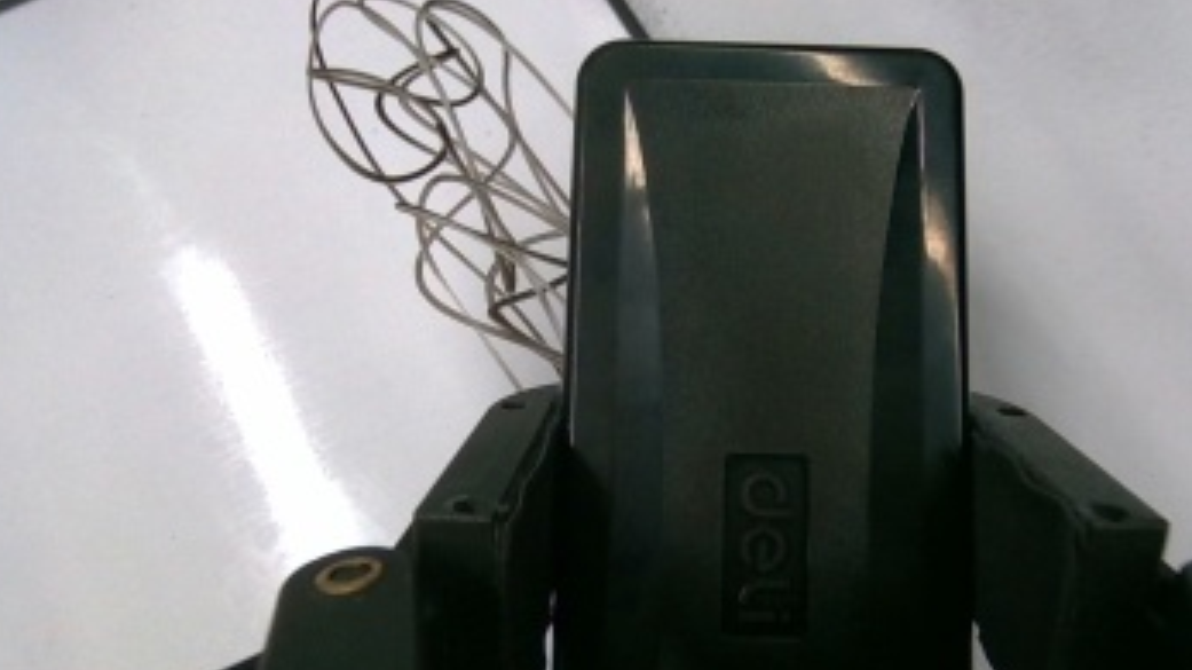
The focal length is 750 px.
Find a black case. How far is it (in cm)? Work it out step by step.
Position in the image: (764, 582)
Opposite edges: (571, 419), (963, 419)
Size in the image = 963 - 571 = 392 px
True size ≈ 4.2 cm
Depth = focal length * true size / size in the image = 750 * 4.2 / 392 = 8.0 cm
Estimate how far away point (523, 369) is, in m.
0.140
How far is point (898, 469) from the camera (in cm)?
7.8
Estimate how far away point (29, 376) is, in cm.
14.0
